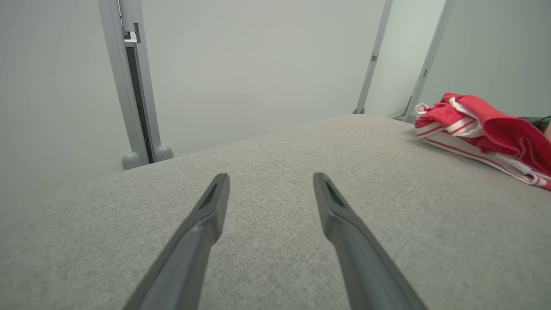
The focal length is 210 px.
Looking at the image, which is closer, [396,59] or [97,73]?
[97,73]

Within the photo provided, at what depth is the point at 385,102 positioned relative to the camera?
132.0cm

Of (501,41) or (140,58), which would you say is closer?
(140,58)

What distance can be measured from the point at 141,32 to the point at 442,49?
105.3 centimetres

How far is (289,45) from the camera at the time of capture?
0.677m

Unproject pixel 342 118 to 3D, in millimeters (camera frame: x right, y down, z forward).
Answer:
(156, -108, 488)

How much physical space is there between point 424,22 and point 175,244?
5.235 ft

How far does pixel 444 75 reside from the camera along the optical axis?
842 millimetres

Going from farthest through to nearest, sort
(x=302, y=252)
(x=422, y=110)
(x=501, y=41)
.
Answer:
1. (x=501, y=41)
2. (x=422, y=110)
3. (x=302, y=252)

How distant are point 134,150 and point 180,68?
225 mm

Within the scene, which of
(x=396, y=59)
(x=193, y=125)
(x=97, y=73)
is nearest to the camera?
(x=97, y=73)

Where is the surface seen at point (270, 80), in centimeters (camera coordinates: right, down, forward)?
(-1.8, -27.4, 68.8)

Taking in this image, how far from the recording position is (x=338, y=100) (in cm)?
101.2

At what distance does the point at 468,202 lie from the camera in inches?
7.89

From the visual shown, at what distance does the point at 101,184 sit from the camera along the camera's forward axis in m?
0.192

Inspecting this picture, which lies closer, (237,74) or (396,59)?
(237,74)

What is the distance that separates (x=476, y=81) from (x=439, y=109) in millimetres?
713

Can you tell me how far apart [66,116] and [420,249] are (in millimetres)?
574

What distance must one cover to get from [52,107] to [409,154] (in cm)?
60.9

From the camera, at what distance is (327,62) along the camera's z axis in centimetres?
83.6

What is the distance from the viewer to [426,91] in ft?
2.984

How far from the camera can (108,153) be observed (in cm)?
46.2

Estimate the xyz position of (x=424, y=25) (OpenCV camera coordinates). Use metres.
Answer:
(0.831, -0.782, 1.137)
